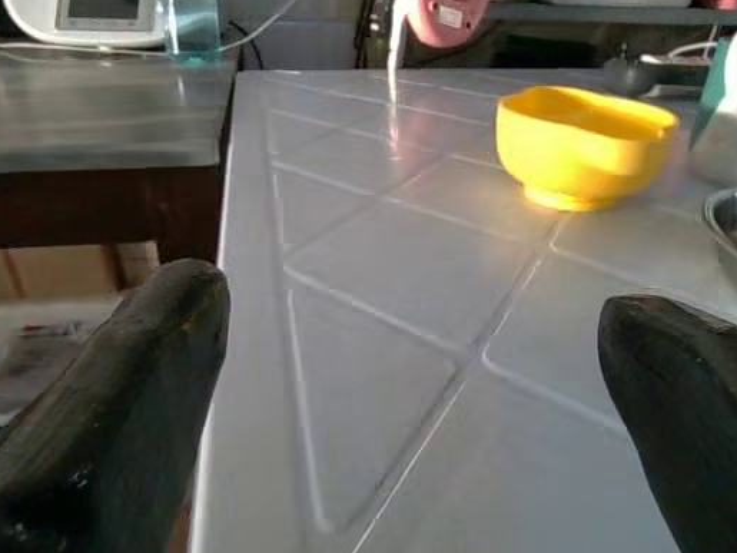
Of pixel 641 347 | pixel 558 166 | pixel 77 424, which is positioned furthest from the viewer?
pixel 558 166

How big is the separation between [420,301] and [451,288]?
0.020m

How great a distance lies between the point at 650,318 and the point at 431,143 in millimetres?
404

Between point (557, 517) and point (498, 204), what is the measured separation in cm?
23.3

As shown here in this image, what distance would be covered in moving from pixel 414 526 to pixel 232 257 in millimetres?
178

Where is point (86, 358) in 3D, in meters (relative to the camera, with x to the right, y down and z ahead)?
(-0.033, 0.010, 0.069)

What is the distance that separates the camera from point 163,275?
90 mm

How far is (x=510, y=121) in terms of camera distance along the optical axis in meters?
0.340

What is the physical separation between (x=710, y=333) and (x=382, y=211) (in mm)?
284

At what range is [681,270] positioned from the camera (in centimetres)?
29.4

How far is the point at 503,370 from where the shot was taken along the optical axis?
0.223m

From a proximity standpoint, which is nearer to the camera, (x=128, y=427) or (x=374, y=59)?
(x=128, y=427)

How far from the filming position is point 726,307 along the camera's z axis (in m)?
0.262

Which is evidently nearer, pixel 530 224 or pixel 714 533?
pixel 714 533

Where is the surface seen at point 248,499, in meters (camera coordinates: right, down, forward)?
(-0.035, 0.064, 0.169)

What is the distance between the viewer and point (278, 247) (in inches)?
12.18

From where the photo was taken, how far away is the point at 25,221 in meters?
0.477

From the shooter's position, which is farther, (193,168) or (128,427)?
(193,168)

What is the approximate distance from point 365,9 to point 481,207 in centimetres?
69.5

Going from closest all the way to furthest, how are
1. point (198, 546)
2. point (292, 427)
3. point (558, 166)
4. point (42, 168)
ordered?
point (198, 546) < point (292, 427) < point (558, 166) < point (42, 168)

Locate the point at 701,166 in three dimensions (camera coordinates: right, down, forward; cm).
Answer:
(24.0, -7.9, 40.9)

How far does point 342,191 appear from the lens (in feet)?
1.251

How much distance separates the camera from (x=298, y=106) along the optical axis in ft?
1.900
